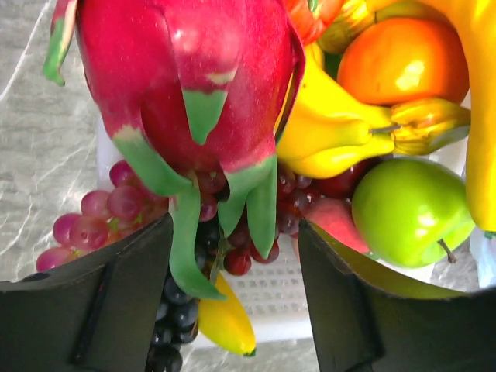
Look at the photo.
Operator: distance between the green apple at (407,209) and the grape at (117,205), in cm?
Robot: 17.6
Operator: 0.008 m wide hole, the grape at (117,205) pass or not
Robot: Nope
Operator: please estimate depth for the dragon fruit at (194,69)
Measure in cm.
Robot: 9.3
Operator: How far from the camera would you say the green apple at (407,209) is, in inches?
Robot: 7.7
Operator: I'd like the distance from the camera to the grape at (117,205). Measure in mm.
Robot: 157
